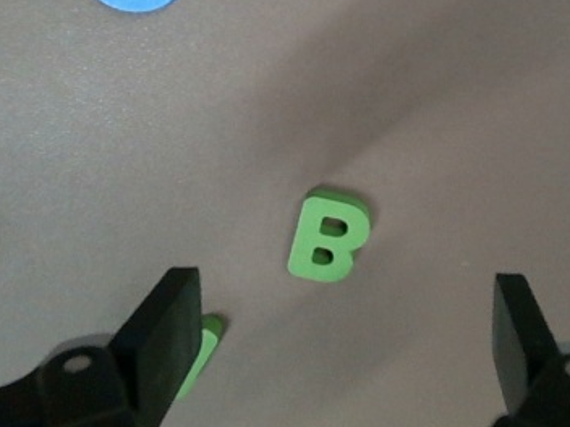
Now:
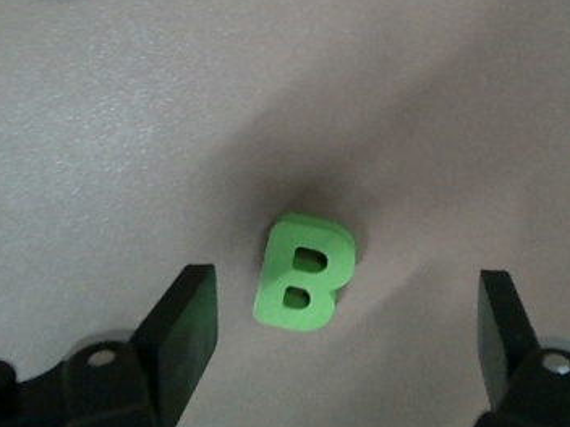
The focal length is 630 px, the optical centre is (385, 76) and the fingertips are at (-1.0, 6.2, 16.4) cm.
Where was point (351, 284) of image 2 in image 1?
[367, 244]
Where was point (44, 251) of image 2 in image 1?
[118, 216]
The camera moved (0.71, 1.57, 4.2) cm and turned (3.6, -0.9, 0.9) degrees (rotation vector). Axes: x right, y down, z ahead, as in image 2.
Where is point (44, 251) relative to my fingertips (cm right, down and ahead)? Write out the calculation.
Same point in image 1: (118, 216)
Lens distortion: small
Without the rotation = (118, 216) rotated by (-3.6, 0.9, -0.9) degrees = (128, 261)
Parallax in x = 128 - 44 = 84 px
Pixels from centre = 128 - 385 = -257 px
Depth = (focal length · move right - pixels from centre · move ahead) / parallax = (630 · 0.71 - (-257) · 4.2) / 84 = (447.3 - (-1079.4)) / 84 = 1526.7 / 84 = 18.2 cm
Right of the camera ≈ -10.0 cm
Down from the camera ≈ 5.1 cm
Offset = (right, down, depth) - fingertips = (-10.0, 5.1, 18.2) - (-1.0, 6.2, 16.4) = (-9.0, -1.1, 1.8) cm
If I closed now, would that point be between the fingertips? no
